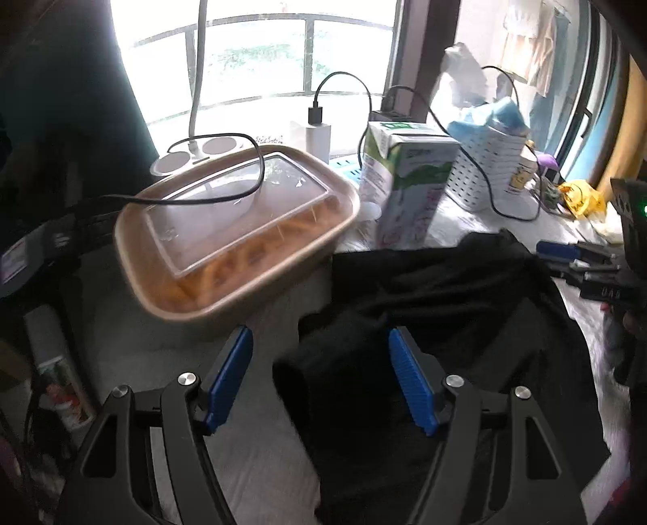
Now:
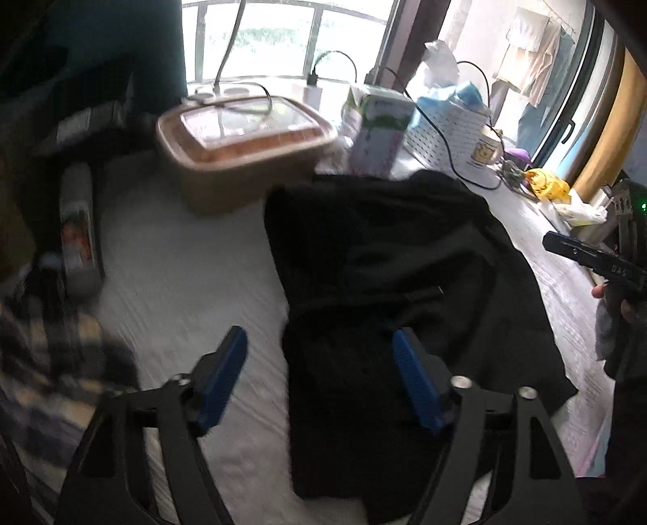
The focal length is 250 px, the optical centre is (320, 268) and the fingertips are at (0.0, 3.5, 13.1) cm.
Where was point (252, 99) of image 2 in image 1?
[239, 163]
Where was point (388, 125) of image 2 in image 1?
[426, 179]
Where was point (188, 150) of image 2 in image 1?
[158, 280]
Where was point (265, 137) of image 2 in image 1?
[259, 238]
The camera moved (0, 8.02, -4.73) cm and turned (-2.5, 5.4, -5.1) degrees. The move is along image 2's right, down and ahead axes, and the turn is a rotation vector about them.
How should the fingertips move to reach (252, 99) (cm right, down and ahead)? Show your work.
Same point in image 1: (239, 163)
Lens distortion: too large to triangulate
Estimated depth ≈ 20.9 cm
Right of the camera ≈ -7.1 cm
Down from the camera ≈ -17.5 cm
Offset = (right, down, depth) − fingertips = (-7.1, -17.5, 20.9) − (0.0, 3.5, 13.1) = (-7.1, -21.0, 7.8) cm
Between the fingers? no
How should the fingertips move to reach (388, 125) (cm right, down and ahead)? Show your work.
Same point in image 1: (426, 179)
Lens distortion: too large to triangulate
Estimated depth ≈ 22.2 cm
Right of the camera ≈ 7.0 cm
Down from the camera ≈ -14.9 cm
Offset = (right, down, depth) − fingertips = (7.0, -14.9, 22.2) − (0.0, 3.5, 13.1) = (7.0, -18.4, 9.1) cm
Between the fingers? no
